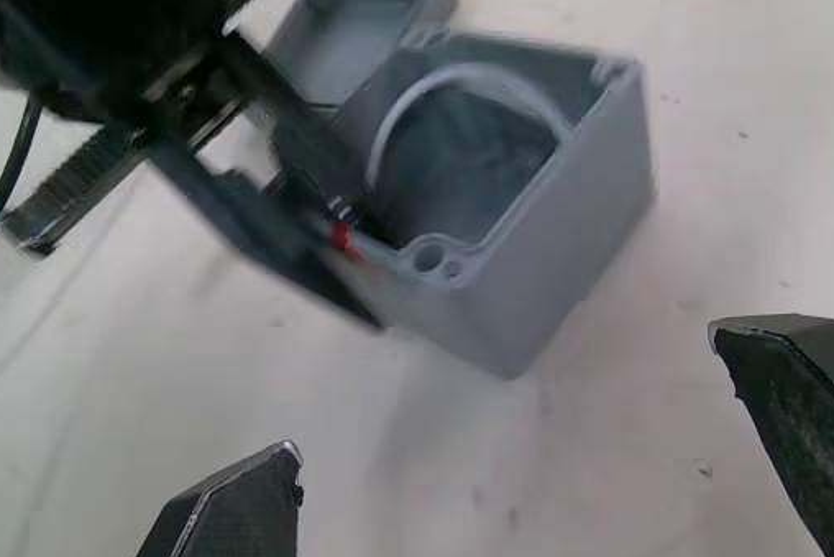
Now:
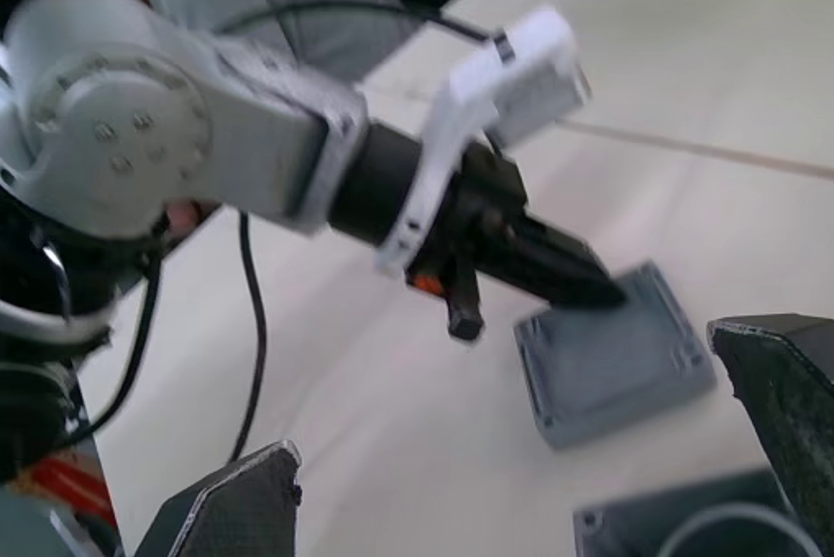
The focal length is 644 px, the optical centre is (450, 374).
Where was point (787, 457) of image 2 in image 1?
on the gripper
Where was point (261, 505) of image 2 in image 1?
on the gripper
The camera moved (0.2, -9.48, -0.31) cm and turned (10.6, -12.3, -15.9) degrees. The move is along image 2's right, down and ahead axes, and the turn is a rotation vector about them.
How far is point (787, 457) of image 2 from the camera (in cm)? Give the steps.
Same point in image 1: it moves with the camera, so can't triangulate
Depth ≈ 8.3 cm
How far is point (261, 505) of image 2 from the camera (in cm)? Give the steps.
Same point in image 1: it moves with the camera, so can't triangulate
Depth ≈ 9.4 cm
